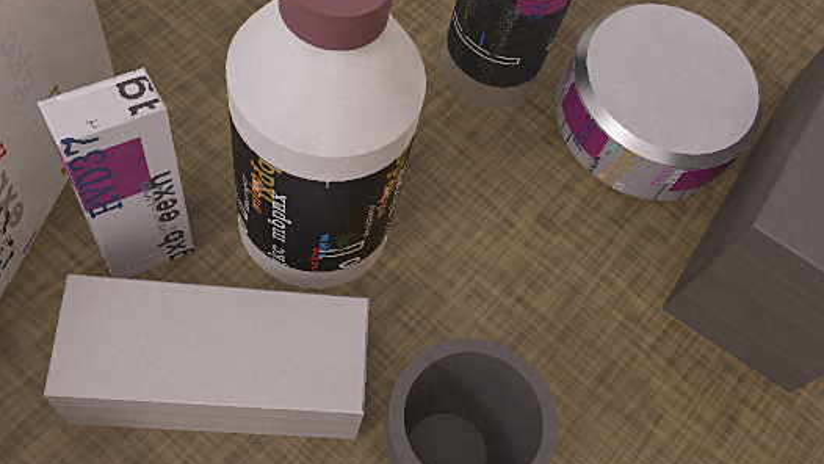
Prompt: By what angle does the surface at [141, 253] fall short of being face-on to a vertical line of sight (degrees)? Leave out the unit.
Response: 90

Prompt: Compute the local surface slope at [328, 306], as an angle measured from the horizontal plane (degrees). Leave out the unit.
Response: 0

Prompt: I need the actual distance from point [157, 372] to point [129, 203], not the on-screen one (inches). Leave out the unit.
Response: 2.2

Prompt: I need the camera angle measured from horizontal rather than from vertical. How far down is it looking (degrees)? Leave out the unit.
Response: 61

